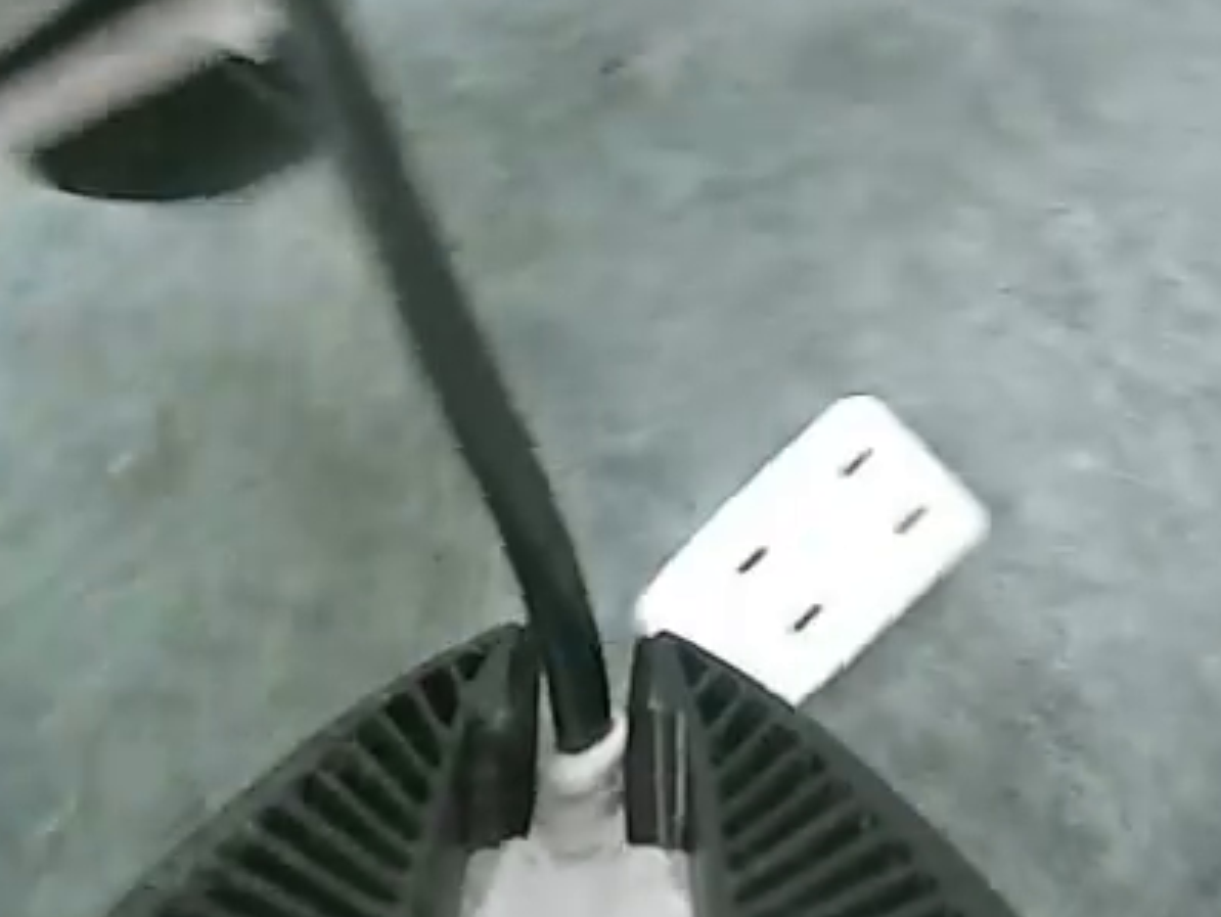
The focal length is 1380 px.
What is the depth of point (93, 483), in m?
0.223
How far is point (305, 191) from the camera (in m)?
0.238
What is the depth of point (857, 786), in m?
0.107
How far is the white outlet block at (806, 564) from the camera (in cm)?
20.7
